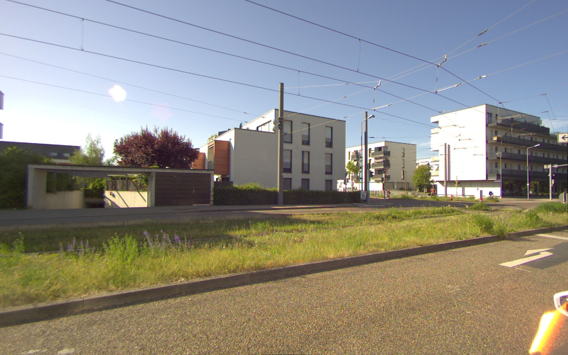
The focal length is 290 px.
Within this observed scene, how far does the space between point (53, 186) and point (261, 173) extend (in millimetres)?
16968

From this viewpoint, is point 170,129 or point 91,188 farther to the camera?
point 91,188

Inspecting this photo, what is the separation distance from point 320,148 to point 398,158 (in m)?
52.5

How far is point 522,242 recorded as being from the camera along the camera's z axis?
749 cm

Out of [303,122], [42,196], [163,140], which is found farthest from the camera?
[303,122]

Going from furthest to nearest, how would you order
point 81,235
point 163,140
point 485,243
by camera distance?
point 163,140 → point 81,235 → point 485,243

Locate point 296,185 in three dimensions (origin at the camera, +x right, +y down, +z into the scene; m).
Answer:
(1.04, 0.54, 30.45)

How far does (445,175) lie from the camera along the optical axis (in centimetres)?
5902

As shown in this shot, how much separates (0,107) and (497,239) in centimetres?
4043

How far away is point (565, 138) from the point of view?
609 inches

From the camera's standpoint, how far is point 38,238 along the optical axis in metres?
7.34

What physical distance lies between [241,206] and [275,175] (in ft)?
31.0

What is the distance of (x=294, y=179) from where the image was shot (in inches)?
1195

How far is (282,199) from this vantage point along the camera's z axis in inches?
990

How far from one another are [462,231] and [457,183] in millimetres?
58850

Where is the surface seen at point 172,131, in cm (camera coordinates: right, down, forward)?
(-1145, -466, 2930)

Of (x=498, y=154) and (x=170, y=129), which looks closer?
(x=170, y=129)

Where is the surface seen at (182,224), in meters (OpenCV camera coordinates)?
(-3.75, 1.54, 10.47)

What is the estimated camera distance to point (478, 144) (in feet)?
176

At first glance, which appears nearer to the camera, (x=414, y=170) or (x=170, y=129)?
(x=170, y=129)

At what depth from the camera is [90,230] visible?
9.07 metres

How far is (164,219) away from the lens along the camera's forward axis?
11.8m

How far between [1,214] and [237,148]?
54.5 ft
